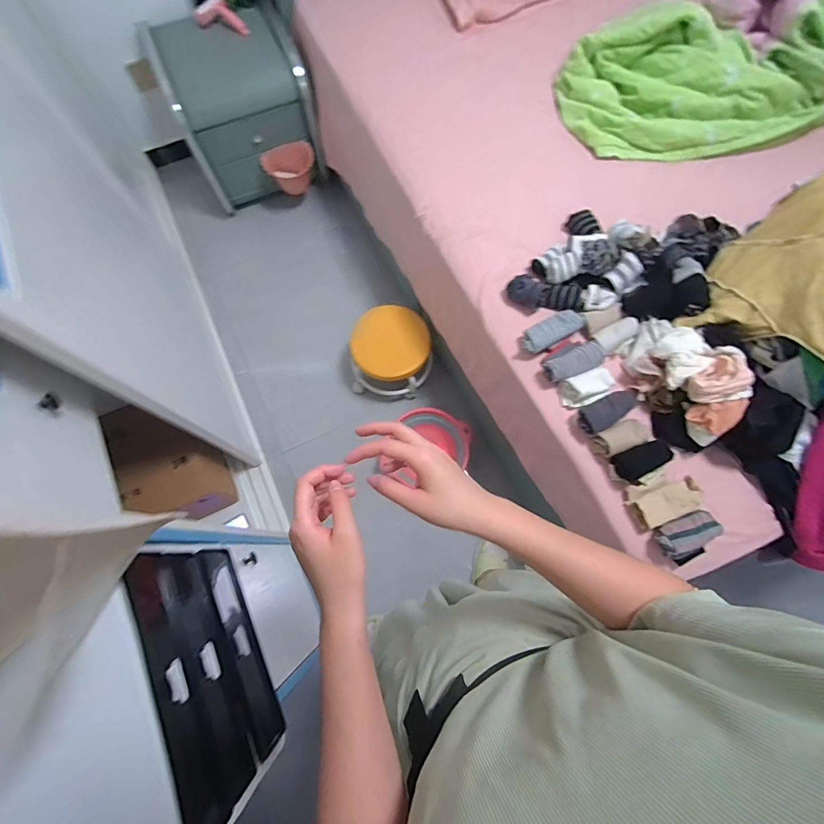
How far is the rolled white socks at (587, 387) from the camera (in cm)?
88.3
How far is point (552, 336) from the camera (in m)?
0.899
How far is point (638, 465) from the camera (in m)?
0.814
